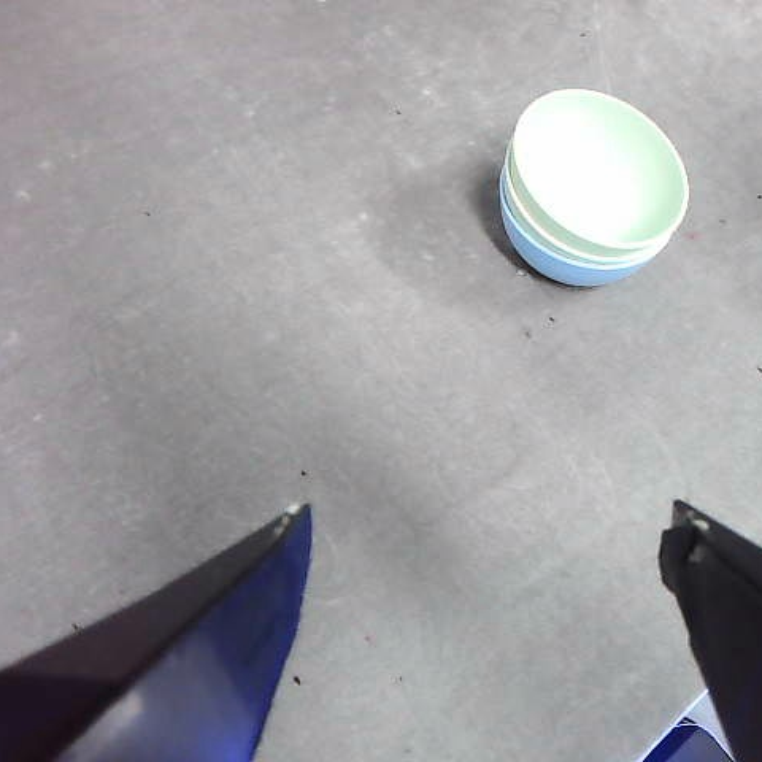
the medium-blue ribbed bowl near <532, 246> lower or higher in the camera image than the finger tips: higher
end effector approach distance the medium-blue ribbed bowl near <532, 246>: 42.9 cm
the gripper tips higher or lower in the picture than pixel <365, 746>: higher
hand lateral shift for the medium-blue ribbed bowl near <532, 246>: right 3.2 cm
